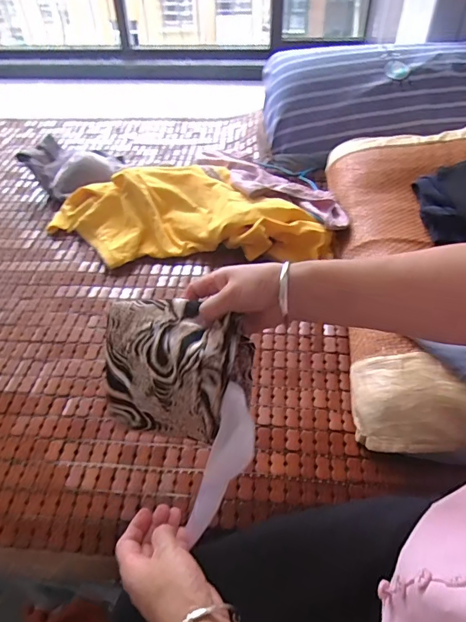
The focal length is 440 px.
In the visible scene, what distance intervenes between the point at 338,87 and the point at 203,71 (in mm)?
1582

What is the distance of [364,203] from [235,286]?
16.61 inches

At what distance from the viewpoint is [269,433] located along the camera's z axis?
0.530 metres

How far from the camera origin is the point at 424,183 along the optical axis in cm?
71.0

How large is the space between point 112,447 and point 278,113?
0.721m

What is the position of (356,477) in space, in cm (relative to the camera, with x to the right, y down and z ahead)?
(14.1, 18.9, 49.9)

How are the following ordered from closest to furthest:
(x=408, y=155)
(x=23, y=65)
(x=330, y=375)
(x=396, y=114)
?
(x=330, y=375), (x=408, y=155), (x=396, y=114), (x=23, y=65)

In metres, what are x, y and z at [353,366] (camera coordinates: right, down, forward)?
(0.153, 0.070, 0.558)

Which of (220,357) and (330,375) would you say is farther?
(330,375)

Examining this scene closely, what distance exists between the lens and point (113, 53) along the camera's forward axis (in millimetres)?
2175

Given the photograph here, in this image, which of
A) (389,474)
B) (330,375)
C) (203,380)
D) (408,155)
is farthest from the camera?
(408,155)

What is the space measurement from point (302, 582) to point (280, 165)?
2.468 ft

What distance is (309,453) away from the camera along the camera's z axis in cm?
51.6

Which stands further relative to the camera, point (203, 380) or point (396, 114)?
point (396, 114)

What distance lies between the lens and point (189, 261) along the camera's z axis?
0.750 m

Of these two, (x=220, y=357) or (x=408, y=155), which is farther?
(x=408, y=155)

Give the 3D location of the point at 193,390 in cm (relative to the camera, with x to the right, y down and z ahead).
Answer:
(-3.7, 7.3, 40.3)

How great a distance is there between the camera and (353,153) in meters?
0.823

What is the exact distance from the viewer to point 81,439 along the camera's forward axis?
20.80 inches

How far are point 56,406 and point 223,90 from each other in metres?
2.191

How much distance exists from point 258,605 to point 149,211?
60.4 centimetres

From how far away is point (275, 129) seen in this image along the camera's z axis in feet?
2.977

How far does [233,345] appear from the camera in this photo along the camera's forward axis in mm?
432
